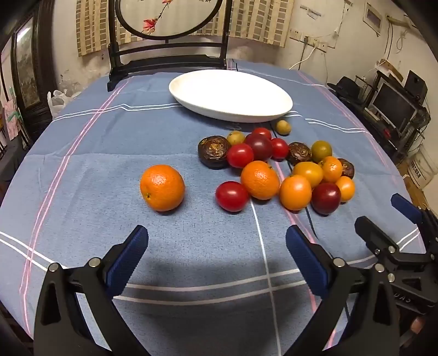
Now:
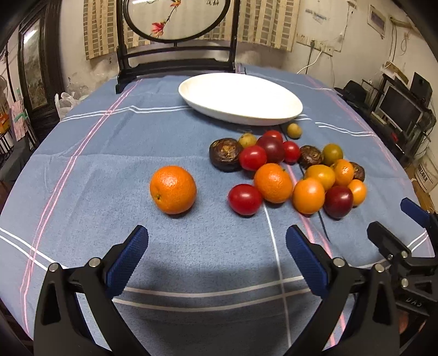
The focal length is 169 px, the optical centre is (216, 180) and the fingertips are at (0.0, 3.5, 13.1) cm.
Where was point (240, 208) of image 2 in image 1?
[227, 205]
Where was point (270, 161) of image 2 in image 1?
[258, 158]
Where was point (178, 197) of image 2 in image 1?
[167, 195]
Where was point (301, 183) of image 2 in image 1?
[288, 180]
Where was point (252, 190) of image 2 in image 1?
[238, 187]
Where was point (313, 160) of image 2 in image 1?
[301, 157]
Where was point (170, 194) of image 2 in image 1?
[159, 193]
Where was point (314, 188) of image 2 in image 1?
[301, 185]
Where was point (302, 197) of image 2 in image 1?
[289, 193]
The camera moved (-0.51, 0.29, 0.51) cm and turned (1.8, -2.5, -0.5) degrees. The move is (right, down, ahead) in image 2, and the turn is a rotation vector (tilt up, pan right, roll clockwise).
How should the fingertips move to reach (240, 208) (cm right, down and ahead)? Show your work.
Same point in image 1: (227, 205)
Lens distortion: small
Without the rotation = (227, 205) rotated by (-1.8, 2.5, 0.5) degrees = (234, 211)
Parallax in x = 234 − 240 = -6 px, too small to triangulate
Depth by eye ≈ 15.4 cm
Right of the camera = (x − centre x) × depth ÷ focal length = (240 − 216) × 15.4 ÷ 169 = 2.2 cm
Down from the camera = (y − centre y) × depth ÷ focal length = (208 − 180) × 15.4 ÷ 169 = 2.6 cm
From the fingertips = (right, down, depth) − fingertips = (2.2, 2.6, 15.4) − (0.0, 3.5, 13.1) = (2.2, -0.9, 2.3) cm
If I closed now, would that point be between the fingertips? no
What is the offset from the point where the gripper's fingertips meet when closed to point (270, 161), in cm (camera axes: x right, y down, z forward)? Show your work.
Same point in image 1: (258, 158)
Lens distortion: small
Without the rotation = (258, 158) rotated by (-1.8, 2.5, 0.5) degrees = (266, 164)
Parallax in x = 266 − 270 = -4 px, too small to triangulate
Depth by eye ≈ 19.4 cm
Right of the camera ≈ 6.5 cm
Down from the camera ≈ -2.3 cm
From the fingertips = (right, down, depth) − fingertips = (6.5, -2.3, 19.4) − (0.0, 3.5, 13.1) = (6.5, -5.8, 6.3) cm
If I closed now, would that point be between the fingertips? no
